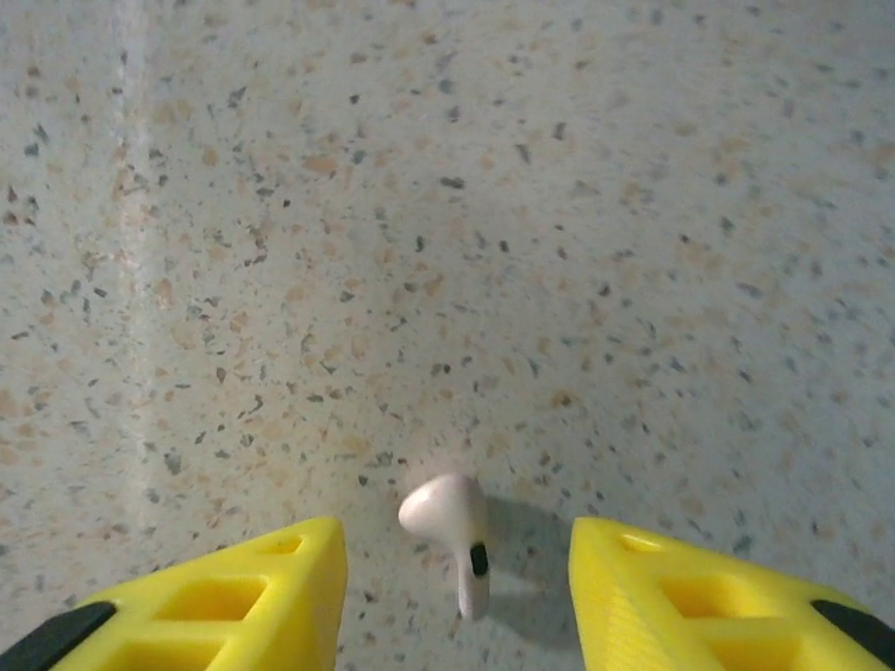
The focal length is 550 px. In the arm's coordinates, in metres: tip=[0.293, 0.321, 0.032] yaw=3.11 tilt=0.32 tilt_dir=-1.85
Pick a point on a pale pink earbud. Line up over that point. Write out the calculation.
Pale pink earbud: pixel (445, 510)
Going straight down, the gripper lands at: (453, 519)
Error right in the picture: about -0.001 m
Error up in the picture: about 0.001 m
Picture right, in the arm's axes = (cos(yaw), sin(yaw)) = (cos(3.11), sin(3.11)) = (-1.000, 0.032)
Picture up, in the arm's axes = (-sin(yaw), cos(yaw)) = (-0.032, -1.000)
Move = error right * picture right + error up * picture up = -0.001 * (-1.000, 0.032) + 0.001 * (-0.032, -1.000) = (0.001, -0.001) m
New position = tip + move = (0.293, 0.321) + (0.001, -0.001) = (0.294, 0.320) m
Distance to move = sqrt(0.001^2 + (-0.001)^2) = 0.001 m
Lined up before moving (within 0.02 m)? 0.001 < 0.02, so yes
